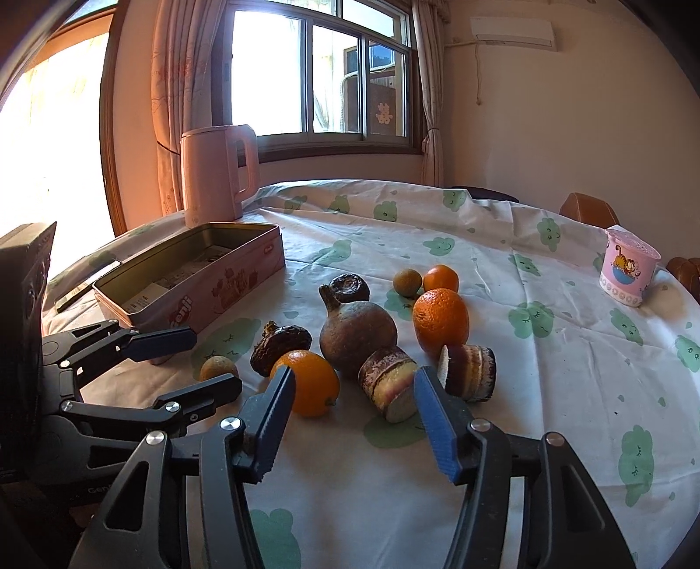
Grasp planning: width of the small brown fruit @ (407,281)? Looks like 2.5 cm.
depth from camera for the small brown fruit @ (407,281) Looks like 24.0 cm.
